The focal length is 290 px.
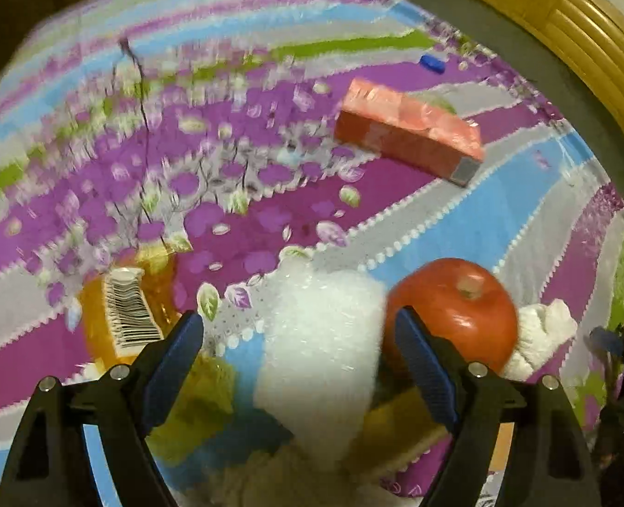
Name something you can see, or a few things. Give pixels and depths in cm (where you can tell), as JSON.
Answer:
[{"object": "pink box", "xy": [408, 133], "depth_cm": 19.5}, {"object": "red apple", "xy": [458, 305], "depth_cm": 10.2}, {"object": "bedspread", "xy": [250, 176], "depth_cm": 18.0}, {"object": "white bubble-wrap wad", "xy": [321, 342]}, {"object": "orange wrapper", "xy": [126, 314], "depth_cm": 10.3}]

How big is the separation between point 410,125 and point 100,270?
23.9 cm

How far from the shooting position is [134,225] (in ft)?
0.499

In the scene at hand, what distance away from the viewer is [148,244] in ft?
0.487

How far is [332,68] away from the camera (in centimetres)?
26.2

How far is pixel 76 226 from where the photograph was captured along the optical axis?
0.469 ft

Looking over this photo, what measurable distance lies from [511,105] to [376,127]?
314 millimetres

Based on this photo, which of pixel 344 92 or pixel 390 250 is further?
pixel 344 92

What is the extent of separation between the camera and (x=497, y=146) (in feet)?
0.838

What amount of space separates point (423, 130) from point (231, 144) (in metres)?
0.148

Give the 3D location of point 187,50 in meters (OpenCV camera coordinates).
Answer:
(-0.144, -0.237, 0.245)

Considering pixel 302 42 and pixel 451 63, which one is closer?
pixel 302 42

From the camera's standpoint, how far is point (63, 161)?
16.1 cm

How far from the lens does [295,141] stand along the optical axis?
8.01 inches

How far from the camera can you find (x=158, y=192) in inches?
6.48

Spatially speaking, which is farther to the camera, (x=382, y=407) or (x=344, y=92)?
(x=344, y=92)

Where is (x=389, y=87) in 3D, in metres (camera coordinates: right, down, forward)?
(0.088, -0.180, 0.265)

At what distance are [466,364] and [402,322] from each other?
34mm
